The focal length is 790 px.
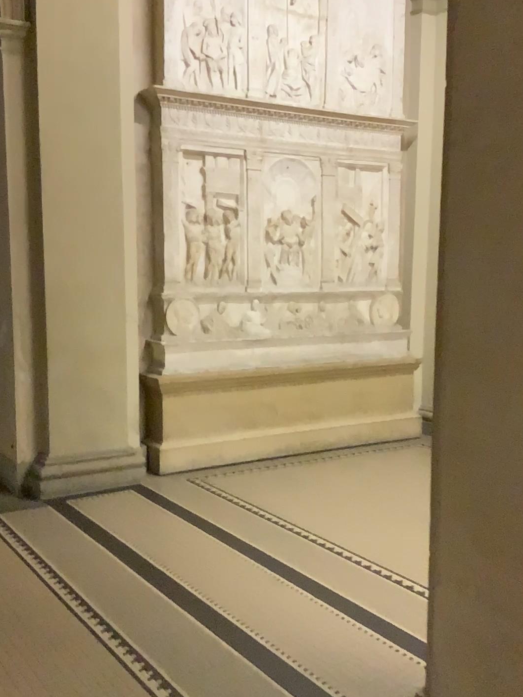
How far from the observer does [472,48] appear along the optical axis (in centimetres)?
195

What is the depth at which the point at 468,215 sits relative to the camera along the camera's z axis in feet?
6.54

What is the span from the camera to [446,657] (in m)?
2.11

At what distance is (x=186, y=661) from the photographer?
3.14 m

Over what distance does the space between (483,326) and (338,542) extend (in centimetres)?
283

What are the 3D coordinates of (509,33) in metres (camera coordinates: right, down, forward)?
(0.58, -0.73, 1.85)

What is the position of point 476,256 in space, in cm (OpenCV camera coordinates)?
(54, -23, 198)

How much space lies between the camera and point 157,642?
329 cm

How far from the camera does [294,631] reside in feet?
11.2

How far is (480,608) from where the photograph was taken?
6.58 feet

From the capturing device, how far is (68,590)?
381 centimetres

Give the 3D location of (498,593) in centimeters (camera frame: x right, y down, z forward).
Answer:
(59, 61, 195)

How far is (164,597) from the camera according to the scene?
3742mm

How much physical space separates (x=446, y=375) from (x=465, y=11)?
91 centimetres
